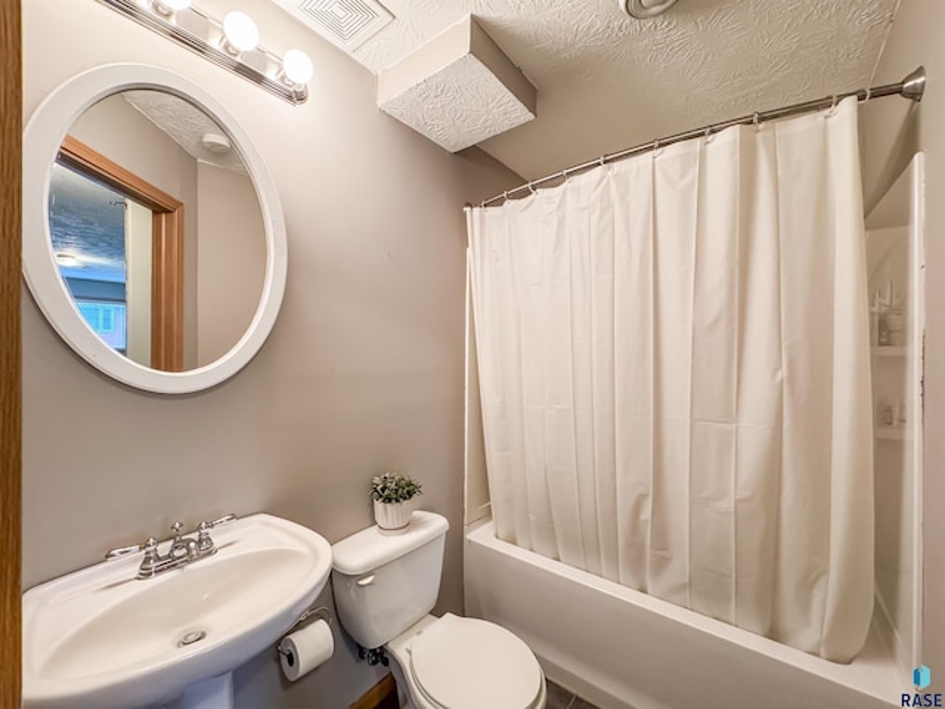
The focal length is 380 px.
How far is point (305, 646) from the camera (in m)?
1.053
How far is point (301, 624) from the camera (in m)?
1.224
